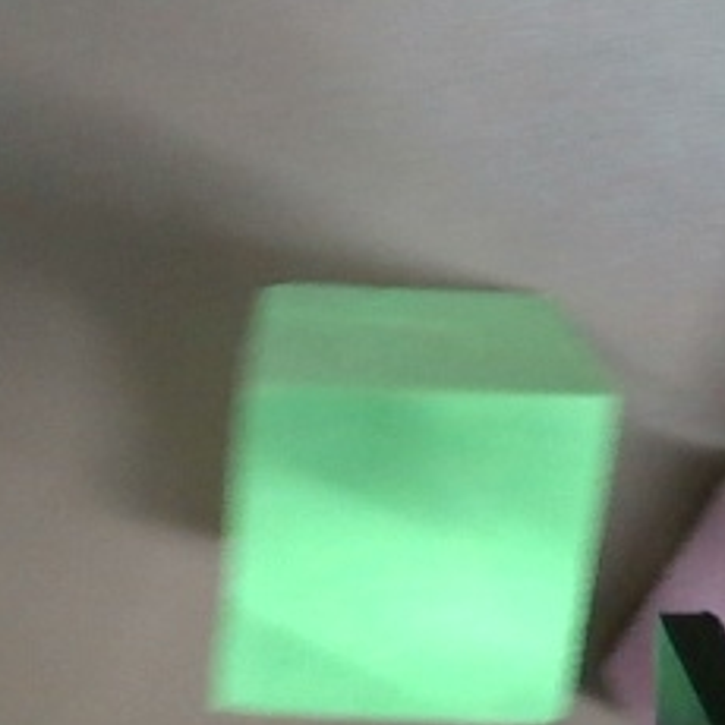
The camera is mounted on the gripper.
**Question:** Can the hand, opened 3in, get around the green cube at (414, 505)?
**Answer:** Yes.

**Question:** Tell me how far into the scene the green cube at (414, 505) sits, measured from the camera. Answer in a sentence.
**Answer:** The range from the camera to the green cube at (414, 505) is 7.9in.

